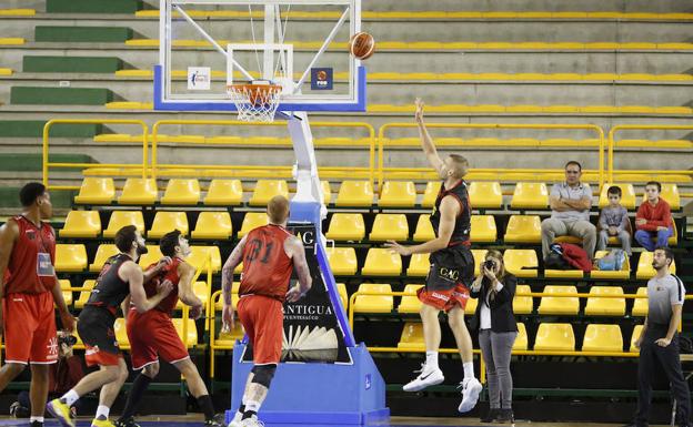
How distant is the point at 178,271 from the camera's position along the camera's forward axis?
11797 millimetres

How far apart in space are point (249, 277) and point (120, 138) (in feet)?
31.3

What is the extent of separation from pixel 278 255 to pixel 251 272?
0.90ft

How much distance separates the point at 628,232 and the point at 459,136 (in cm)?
457

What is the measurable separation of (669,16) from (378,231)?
7.80 m

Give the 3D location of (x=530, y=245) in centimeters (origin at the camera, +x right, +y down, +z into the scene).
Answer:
(236, 41, 1659)

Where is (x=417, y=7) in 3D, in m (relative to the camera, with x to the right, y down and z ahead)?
(1.20, -3.52, 22.00)

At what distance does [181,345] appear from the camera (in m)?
12.0

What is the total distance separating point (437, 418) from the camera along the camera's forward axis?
14.9 m

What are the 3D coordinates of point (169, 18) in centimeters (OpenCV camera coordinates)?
(-174, -192, 1268)

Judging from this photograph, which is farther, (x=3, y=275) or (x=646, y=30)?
(x=646, y=30)

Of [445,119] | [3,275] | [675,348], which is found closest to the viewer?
[3,275]

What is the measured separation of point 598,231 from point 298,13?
7267 mm

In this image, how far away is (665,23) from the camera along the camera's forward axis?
21.3m

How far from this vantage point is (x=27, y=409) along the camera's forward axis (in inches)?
561

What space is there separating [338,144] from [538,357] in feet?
18.3

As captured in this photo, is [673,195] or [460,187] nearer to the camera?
[460,187]

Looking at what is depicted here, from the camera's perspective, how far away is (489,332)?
47.0ft

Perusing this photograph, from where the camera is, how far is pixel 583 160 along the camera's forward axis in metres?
19.8

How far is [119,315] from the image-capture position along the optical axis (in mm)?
15953

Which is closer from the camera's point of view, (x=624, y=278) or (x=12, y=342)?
(x=12, y=342)

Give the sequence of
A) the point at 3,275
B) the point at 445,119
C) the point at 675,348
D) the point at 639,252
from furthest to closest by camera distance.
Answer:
the point at 445,119, the point at 639,252, the point at 675,348, the point at 3,275

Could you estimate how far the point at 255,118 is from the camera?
480 inches
